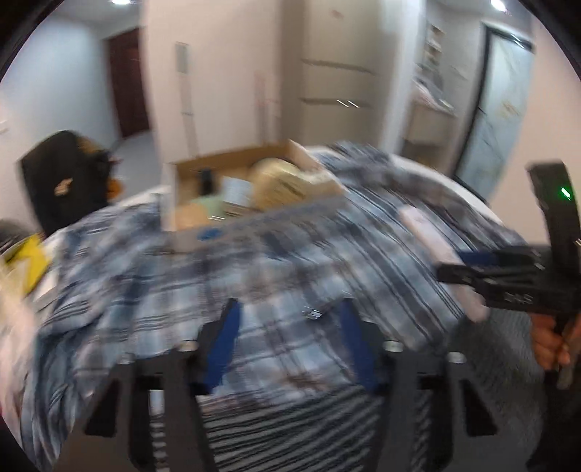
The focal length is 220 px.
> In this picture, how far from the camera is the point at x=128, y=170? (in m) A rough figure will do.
2.01 meters
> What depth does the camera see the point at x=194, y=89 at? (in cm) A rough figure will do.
115 centimeters
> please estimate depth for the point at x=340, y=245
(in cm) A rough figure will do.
28 centimeters
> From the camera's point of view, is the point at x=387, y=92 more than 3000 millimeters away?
no
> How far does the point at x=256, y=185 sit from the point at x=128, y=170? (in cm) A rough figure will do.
266 centimeters
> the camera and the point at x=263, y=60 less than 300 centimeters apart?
yes
